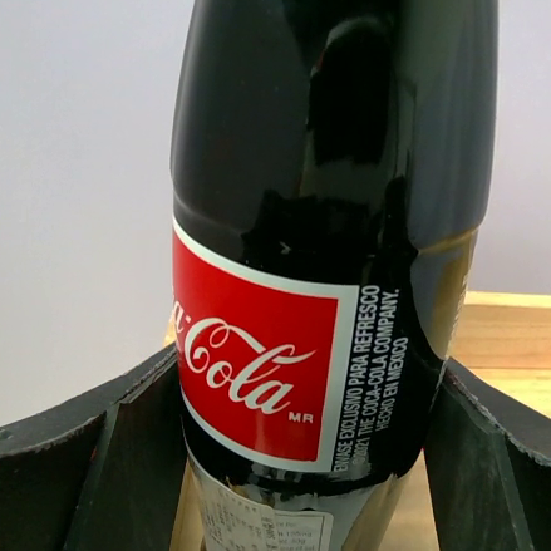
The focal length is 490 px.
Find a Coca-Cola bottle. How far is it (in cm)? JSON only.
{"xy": [334, 126], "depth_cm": 7.2}
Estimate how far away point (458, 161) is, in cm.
8.1
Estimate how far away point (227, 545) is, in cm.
12.4
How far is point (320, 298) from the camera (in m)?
0.08
